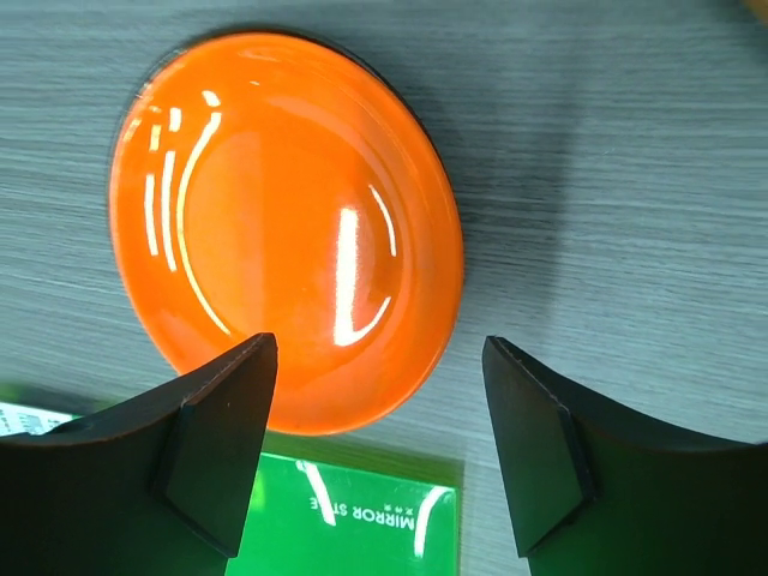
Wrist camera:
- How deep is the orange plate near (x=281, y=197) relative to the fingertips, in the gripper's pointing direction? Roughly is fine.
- 6 cm
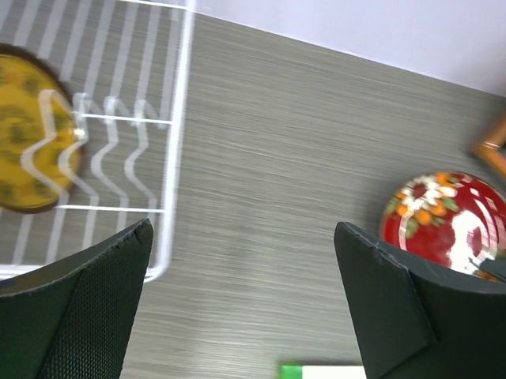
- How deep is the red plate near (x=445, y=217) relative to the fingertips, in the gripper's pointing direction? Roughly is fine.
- 12 cm
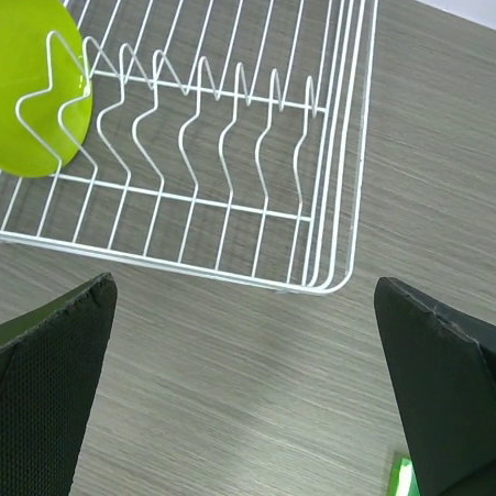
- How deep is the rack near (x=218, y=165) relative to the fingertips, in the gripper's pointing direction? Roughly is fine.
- 22 cm
